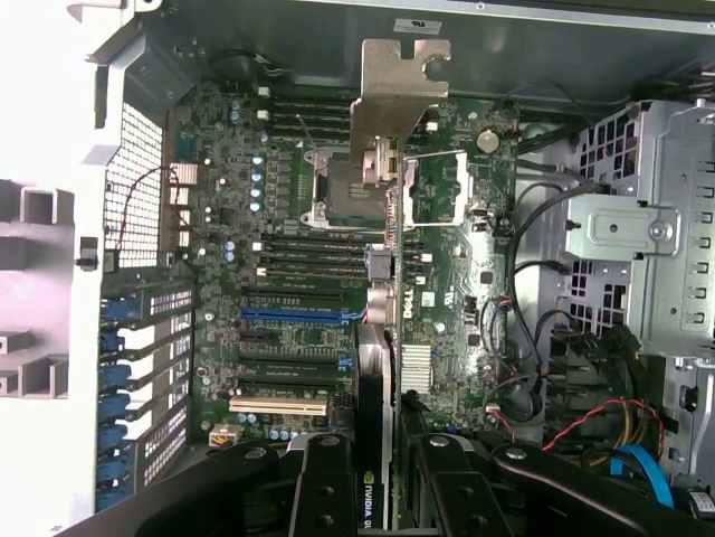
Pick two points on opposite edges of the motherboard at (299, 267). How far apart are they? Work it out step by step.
Actual size ≈ 28.9 cm
Edges: (186, 261), (504, 278)
Apparent size = √((504 - 186)² + (278 - 261)²) = 318 px
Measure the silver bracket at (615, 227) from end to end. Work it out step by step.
Actual size ≈ 8.3 cm
Edges: (570, 225), (677, 231)
Apparent size = √((677 - 570)² + (231 - 225)²) = 107 px
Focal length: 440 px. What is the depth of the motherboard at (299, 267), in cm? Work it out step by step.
Depth = focal length · actual size / apparent size = 440 · 28.9 / 318 = 40.0 cm
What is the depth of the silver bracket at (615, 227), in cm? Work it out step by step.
Depth = focal length · actual size / apparent size = 440 · 8.3 / 107 = 34.1 cm
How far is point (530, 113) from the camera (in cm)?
40.8
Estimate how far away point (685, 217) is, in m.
0.328
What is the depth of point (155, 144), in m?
0.341
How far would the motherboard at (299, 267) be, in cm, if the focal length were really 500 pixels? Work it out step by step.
Depth = focal length · actual size / apparent size = 500 · 28.9 / 318 = 45.4 cm
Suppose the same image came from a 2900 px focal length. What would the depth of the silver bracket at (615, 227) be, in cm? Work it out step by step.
Depth = focal length · actual size / apparent size = 2900 · 8.3 / 107 = 225.0 cm
